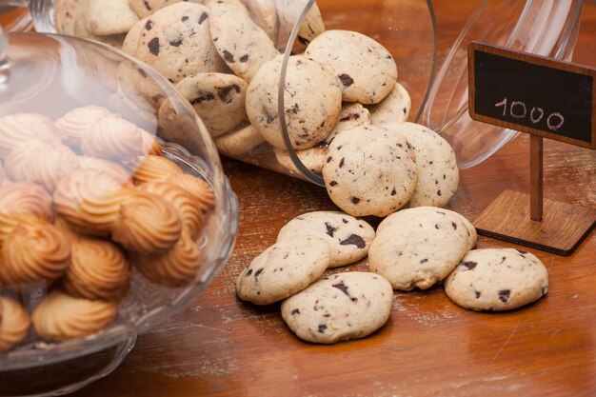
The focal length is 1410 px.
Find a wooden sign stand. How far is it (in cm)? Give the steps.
Pixel: (518, 205)
Endpoints: (510, 50), (546, 250)
Size in pixels = √((546 − 510)² + (250 − 50)²) = 203 px
True size ≈ 12.4 cm
Depth = focal length × true size ÷ size in pixels = 1410 × 12.4 ÷ 203 = 86.1 cm
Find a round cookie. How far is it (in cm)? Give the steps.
Pixel: (339, 307)
Endpoints: (285, 321), (392, 294)
Size in pixels = √((392 − 285)² + (321 − 294)²) = 110 px
True size ≈ 6.0 cm
Depth = focal length × true size ÷ size in pixels = 1410 × 6.0 ÷ 110 = 76.9 cm
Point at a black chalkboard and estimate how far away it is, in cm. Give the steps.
Pixel: (532, 94)
Endpoints: (468, 69), (595, 118)
Size in pixels = √((595 − 468)² + (118 − 69)²) = 136 px
True size ≈ 7.9 cm
Depth = focal length × true size ÷ size in pixels = 1410 × 7.9 ÷ 136 = 81.9 cm
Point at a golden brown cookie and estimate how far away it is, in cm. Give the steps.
Pixel: (71, 316)
Endpoints: (32, 320), (117, 311)
Size in pixels = √((117 − 32)² + (320 − 311)²) = 85 px
True size ≈ 4.0 cm
Depth = focal length × true size ÷ size in pixels = 1410 × 4.0 ÷ 85 = 66.4 cm
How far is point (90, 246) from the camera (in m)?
0.679
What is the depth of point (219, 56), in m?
0.874
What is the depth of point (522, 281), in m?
0.782
